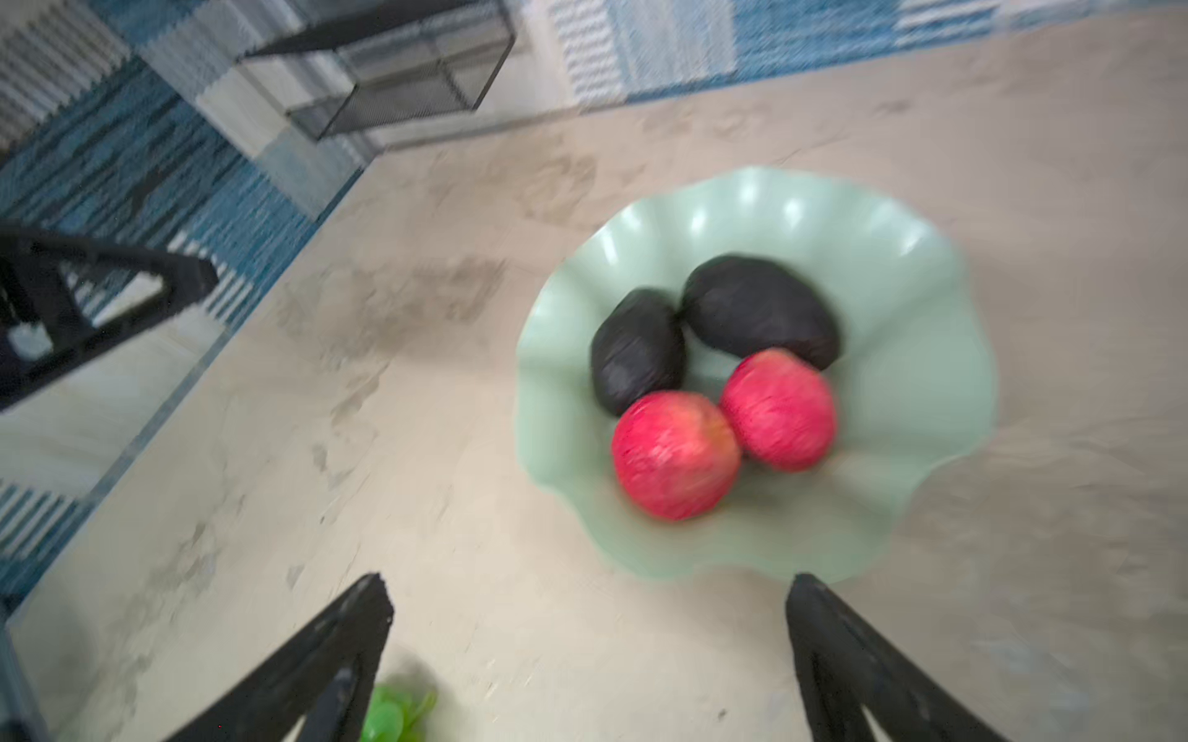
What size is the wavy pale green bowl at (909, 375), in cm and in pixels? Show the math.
True size ≈ 21.1 cm
Edge pixels: (752, 567), (759, 168)
Size in the image = √((759 - 752)² + (567 - 168)²) = 399 px
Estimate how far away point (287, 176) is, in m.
0.68
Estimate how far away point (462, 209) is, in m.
0.51
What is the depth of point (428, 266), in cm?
47.5
